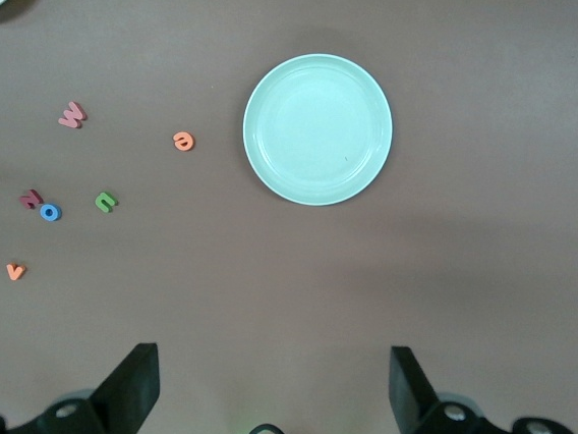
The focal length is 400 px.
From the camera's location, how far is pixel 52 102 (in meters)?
0.544

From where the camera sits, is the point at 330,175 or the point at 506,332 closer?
the point at 330,175

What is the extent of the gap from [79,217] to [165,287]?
0.530ft

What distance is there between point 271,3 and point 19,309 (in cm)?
59.2

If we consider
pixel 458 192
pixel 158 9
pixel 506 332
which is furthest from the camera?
pixel 506 332

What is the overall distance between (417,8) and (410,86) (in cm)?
9.7

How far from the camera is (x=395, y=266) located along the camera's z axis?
23.37 inches

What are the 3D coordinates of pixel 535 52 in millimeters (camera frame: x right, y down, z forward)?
(332, -221, 510)

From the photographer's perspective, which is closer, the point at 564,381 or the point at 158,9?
the point at 158,9

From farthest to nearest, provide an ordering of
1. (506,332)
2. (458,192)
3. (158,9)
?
1. (506,332)
2. (458,192)
3. (158,9)

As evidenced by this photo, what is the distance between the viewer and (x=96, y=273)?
61.0 cm

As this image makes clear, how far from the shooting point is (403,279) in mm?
599

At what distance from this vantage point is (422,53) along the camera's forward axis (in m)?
0.514

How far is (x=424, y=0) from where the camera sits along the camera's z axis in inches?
19.59

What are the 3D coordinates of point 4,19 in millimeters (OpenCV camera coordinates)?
(-369, -256, 519)

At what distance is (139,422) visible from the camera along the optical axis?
0.437 feet

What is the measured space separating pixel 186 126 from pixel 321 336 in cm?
37.8

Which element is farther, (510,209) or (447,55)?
(510,209)

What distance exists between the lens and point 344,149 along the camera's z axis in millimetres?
545

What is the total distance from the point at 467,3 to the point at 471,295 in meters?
0.418

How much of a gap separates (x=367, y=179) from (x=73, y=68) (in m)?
0.424

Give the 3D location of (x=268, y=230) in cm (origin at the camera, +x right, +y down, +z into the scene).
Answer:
(-3.0, 2.0, 58.5)

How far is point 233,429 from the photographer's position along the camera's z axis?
67.8 centimetres
